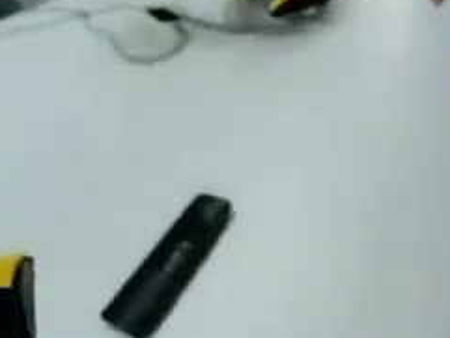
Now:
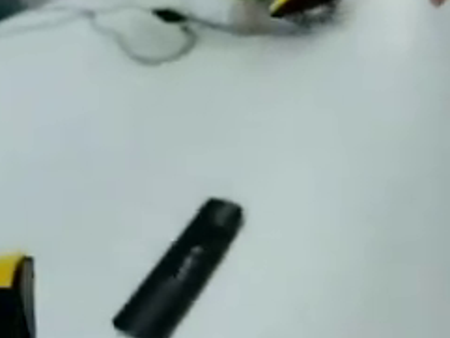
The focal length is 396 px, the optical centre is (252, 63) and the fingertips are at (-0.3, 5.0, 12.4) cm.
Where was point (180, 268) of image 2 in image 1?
[167, 263]
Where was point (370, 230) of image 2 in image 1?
[362, 229]
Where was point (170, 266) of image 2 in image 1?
[158, 260]
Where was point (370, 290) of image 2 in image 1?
[361, 288]
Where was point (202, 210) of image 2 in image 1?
[191, 205]
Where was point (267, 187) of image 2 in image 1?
[259, 186]
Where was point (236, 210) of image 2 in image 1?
[225, 205]
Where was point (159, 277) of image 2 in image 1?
[147, 271]
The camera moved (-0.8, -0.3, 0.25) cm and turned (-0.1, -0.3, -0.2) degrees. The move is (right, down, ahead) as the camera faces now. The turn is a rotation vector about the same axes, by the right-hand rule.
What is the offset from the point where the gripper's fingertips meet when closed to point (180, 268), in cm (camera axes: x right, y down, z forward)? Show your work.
In image 1: (167, 263)
Lens distortion: large, but it has little effect on this depth
Without the rotation = (167, 263) rotated by (0.1, 0.3, 0.2) degrees = (169, 262)
Shift in x = 169 - 180 = -11 px
Pixels from centre = 169 - 252 = -83 px
Depth = (focal length · move right - pixels from centre · move ahead) / shift = (396 · (-0.8) - (-83) · 0.25) / (-11) = (-316.8 - (-20.75)) / (-11) = -296.05 / (-11) = 26.9 cm
Right of the camera ≈ -5.5 cm
Down from the camera ≈ 15.5 cm
From the fingertips = (right, down, depth) - fingertips = (-5.5, 15.5, 26.9) - (-0.3, 5.0, 12.4) = (-5.2, 10.5, 14.5) cm
Would closing now pinch that exact spot? no
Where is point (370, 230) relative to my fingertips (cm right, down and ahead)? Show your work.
In image 1: (362, 229)
Lens distortion: too large to triangulate
Estimated depth ≈ 31.1 cm
Right of the camera ≈ 10.2 cm
Down from the camera ≈ 14.4 cm
From the fingertips = (right, down, depth) - fingertips = (10.2, 14.4, 31.1) - (-0.3, 5.0, 12.4) = (10.5, 9.4, 18.7) cm
Would closing now pinch that exact spot? no
